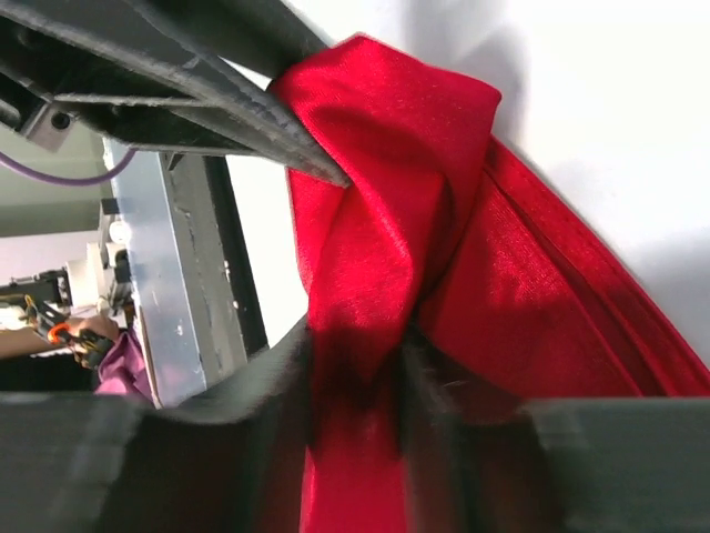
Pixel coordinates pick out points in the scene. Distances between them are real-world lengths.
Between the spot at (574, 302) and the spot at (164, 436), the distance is 3.9 inches.
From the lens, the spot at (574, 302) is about 4.2 inches away.
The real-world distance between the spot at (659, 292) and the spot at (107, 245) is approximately 37.4 inches.
